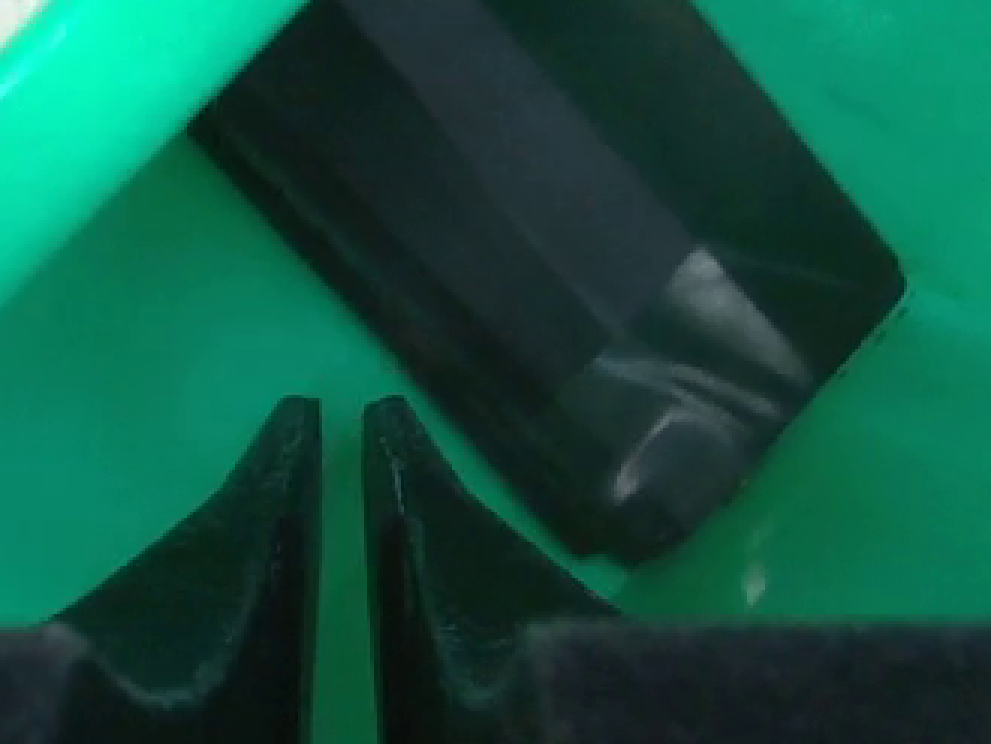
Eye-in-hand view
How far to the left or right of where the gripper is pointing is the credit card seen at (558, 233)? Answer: Best guess: 1.1 in right.
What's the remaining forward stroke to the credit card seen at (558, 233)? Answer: Looks like 0.9 in.
